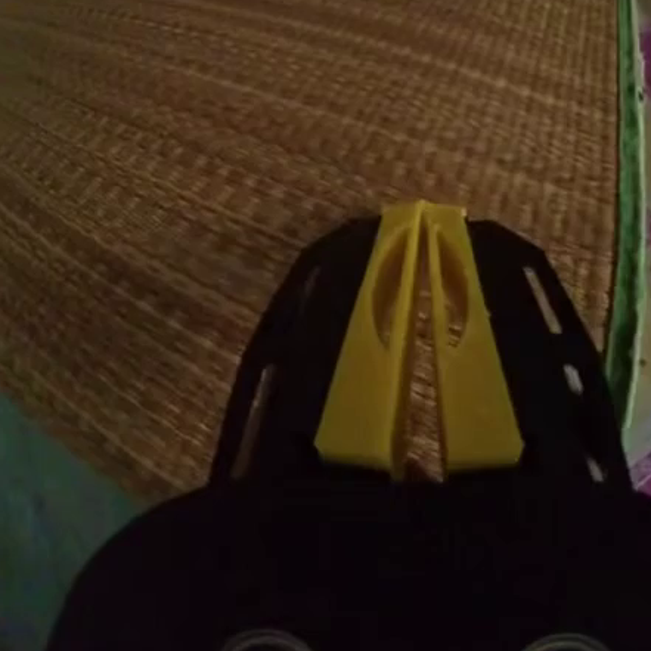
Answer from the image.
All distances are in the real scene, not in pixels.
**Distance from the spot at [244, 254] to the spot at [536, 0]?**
roughly 29.2 cm

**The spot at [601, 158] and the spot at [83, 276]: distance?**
roughly 27.9 cm

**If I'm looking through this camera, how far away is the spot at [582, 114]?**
roughly 19.1 cm

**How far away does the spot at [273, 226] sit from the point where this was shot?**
roughly 18.8 cm

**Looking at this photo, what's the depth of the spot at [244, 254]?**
roughly 18.5 cm

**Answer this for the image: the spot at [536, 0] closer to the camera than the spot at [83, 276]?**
no

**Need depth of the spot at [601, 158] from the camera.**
roughly 18.1 cm

